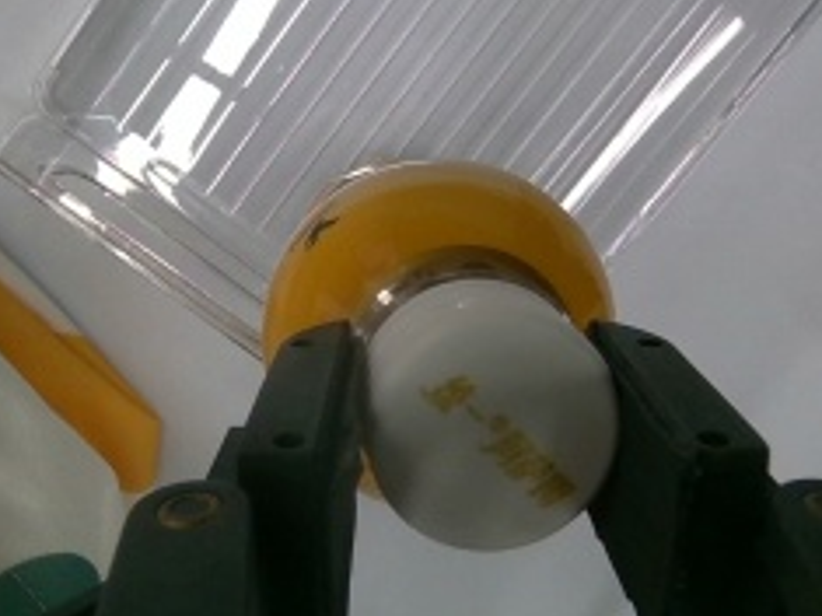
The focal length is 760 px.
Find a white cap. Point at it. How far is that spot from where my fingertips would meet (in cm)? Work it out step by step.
Where the fingertips would meet: at (463, 386), depth ≈ 11.4 cm
White cap: at (487, 379), depth ≈ 8.8 cm
Ahead = object depth - fingertip depth = 8.8 - 11.4 = -2.6 cm
Right of the fingertips ≈ 0.1 cm
Down from the fingertips ≈ -0.2 cm
Total distance = √(ahead² + right² + down²) = √((-2.6)² + 0.1² + (-0.2)²) = 2.6 cm
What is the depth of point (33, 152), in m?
0.24
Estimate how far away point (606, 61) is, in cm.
24.1
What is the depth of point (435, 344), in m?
0.09
